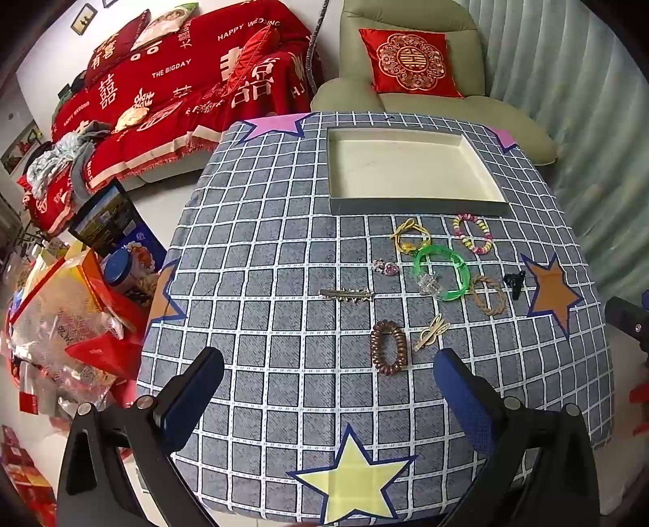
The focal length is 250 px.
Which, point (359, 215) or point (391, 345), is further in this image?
point (359, 215)

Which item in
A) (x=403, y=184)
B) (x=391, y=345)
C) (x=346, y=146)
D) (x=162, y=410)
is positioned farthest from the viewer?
(x=346, y=146)

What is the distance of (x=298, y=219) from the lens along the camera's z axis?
0.352m

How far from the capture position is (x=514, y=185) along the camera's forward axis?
38.0cm

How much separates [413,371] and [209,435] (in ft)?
0.791

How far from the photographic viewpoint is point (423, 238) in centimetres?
31.9

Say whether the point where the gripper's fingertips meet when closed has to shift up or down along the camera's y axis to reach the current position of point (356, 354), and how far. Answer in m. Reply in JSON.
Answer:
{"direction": "down", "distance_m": 0.048}

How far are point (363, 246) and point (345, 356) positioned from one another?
142 millimetres

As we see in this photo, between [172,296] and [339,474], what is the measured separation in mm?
306

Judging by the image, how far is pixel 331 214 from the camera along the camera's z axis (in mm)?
351

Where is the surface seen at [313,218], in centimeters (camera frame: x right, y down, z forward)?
(-2.0, -8.4, 35.0)

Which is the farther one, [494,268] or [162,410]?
[494,268]

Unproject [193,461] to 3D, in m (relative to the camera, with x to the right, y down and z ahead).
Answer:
(-0.156, 0.214, 0.202)

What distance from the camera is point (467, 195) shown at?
14.11 inches

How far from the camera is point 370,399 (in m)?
0.236

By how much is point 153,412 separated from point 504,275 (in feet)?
1.257

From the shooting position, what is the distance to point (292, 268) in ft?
1.023

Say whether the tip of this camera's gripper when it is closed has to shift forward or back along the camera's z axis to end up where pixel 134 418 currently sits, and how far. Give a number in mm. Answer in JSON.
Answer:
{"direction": "back", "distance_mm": 75}

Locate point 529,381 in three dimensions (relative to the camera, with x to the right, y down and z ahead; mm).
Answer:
(255, 131, 218)

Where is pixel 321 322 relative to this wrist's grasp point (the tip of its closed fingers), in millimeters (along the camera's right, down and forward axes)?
(-7, 16, 148)

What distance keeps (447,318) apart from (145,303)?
61.7cm

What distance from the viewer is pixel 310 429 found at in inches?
8.82

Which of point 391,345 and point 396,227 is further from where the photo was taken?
point 396,227

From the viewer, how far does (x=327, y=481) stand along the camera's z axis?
0.195 m

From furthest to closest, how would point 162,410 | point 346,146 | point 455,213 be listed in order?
point 346,146
point 455,213
point 162,410

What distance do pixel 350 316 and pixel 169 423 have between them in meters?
0.233

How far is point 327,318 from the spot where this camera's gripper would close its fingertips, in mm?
151
